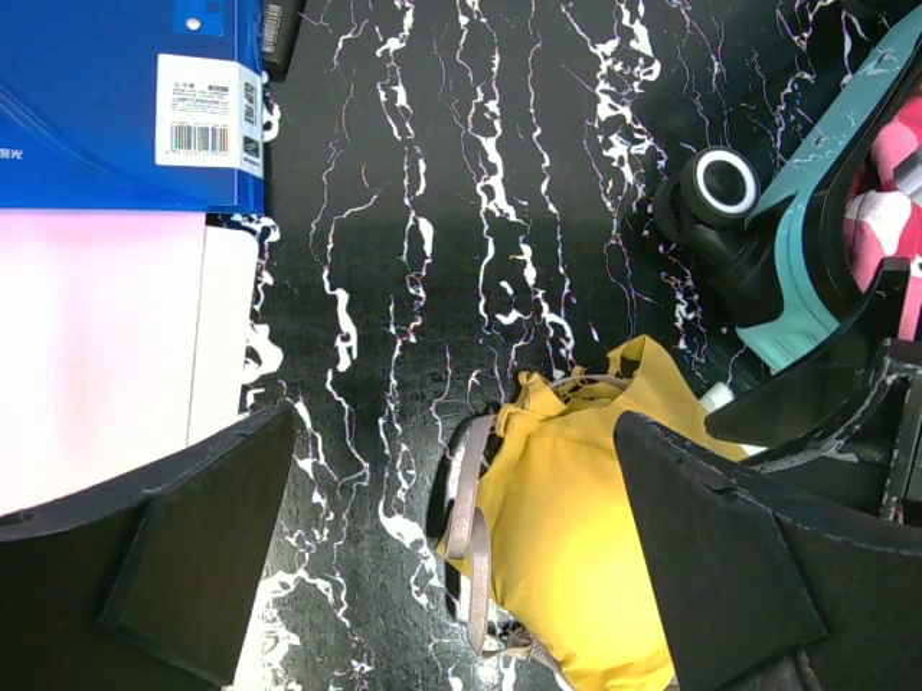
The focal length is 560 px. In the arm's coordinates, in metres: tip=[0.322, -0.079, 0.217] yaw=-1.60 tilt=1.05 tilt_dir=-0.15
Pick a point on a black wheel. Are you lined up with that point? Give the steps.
Black wheel: at (718, 180)
Spot straight below the gripper: (389, 438)
Gap right in the image ≈ 0.207 m
Gap up in the image ≈ 0.171 m
Image right, in the arm's axes = (cos(yaw), sin(yaw)) = (cos(-1.60), sin(-1.60)) = (-0.029, -1.000)
Image up, in the arm's axes = (-sin(yaw), cos(yaw)) = (1.000, -0.029)
Move = gap right * image right + gap up * image up = 0.207 * (-0.029, -1.000) + 0.171 * (1.000, -0.029) = (0.165, -0.212) m
Goal = tip + move = (0.322, -0.079) + (0.165, -0.212) = (0.487, -0.291) m
Distance to move = sqrt(0.165^2 + (-0.212)^2) = 0.269 m
Lined up (within 0.02 m)? 0.269 >= 0.02, so no
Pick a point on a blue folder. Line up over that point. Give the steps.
Blue folder: at (133, 97)
Spot straight below the gripper: (389, 438)
Gap right in the image ≈ -0.154 m
Gap up in the image ≈ 0.187 m
Image right, in the arm's axes = (cos(yaw), sin(yaw)) = (cos(-1.60), sin(-1.60)) = (-0.029, -1.000)
Image up, in the arm's axes = (-sin(yaw), cos(yaw)) = (1.000, -0.029)
Move = gap right * image right + gap up * image up = -0.154 * (-0.029, -1.000) + 0.187 * (1.000, -0.029) = (0.191, 0.149) m
Goal = tip + move = (0.322, -0.079) + (0.191, 0.149) = (0.513, 0.070) m
Distance to move = sqrt(0.191^2 + 0.149^2) = 0.242 m
Lined up already (within 0.02 m)? 0.242 >= 0.02, so no
